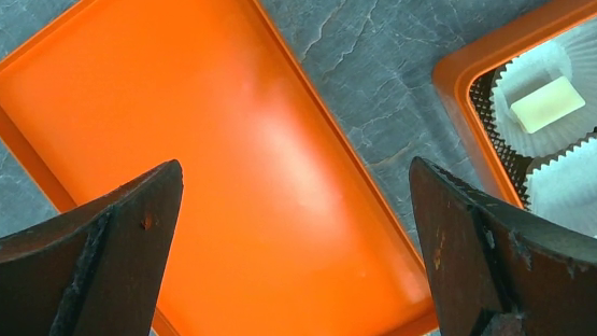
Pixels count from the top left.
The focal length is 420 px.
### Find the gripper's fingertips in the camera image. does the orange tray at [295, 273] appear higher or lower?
Lower.

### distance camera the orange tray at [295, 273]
31.3 cm.

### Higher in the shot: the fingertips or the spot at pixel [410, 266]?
The fingertips.

